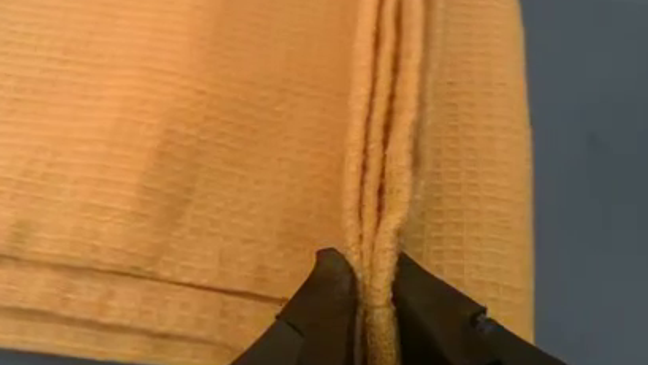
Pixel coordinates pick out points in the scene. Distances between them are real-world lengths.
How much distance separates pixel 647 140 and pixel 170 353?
15.4 centimetres

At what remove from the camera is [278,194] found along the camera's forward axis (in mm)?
126

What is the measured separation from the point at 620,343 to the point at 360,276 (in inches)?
3.50

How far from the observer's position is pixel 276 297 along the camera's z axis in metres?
0.119

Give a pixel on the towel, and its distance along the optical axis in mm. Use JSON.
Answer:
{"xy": [118, 122], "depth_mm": 125}

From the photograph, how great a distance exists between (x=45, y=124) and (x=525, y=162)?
11.9cm

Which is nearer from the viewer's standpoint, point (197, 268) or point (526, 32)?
point (197, 268)

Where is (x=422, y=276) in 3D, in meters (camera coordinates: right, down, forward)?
(0.017, 0.016, 0.088)

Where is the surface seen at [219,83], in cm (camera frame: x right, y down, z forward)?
(-2.7, -2.5, 13.2)

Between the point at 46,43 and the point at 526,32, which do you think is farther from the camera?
the point at 526,32

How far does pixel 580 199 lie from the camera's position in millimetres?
153

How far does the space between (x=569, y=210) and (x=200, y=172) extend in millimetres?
106

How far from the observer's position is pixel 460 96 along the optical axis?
0.131 m

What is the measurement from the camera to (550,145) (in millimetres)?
158

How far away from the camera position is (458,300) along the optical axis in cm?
7.9

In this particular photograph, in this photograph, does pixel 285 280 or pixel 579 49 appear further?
pixel 579 49

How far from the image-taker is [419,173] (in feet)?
0.395

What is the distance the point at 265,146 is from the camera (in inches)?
5.09
